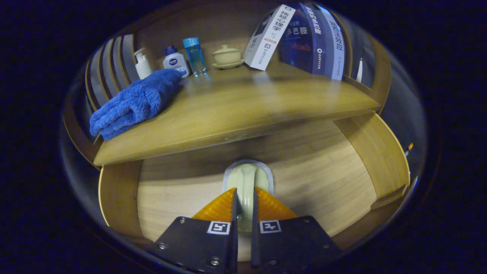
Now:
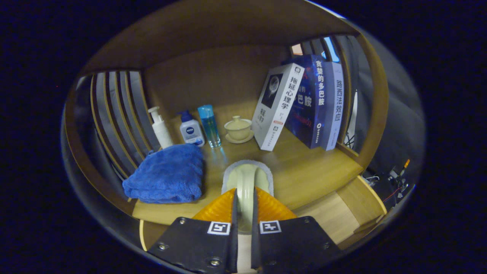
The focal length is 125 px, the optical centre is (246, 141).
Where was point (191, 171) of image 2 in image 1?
[157, 80]
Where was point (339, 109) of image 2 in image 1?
[339, 41]
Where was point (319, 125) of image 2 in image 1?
[319, 49]
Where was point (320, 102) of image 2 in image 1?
[317, 31]
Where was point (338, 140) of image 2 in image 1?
[344, 72]
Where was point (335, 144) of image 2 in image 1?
[341, 75]
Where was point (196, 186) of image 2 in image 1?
[155, 91]
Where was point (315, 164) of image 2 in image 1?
[320, 84]
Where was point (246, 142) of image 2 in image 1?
[235, 67]
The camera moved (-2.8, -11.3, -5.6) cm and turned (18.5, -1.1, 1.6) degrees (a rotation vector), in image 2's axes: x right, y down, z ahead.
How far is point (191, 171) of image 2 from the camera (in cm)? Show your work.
Match in image 1: (157, 80)
Lens distortion: too large to triangulate
Depth by eye ≈ 20.3 cm
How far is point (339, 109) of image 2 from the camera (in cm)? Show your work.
Match in image 1: (339, 41)
Lens distortion: too large to triangulate
Depth by eye ≈ 21.4 cm
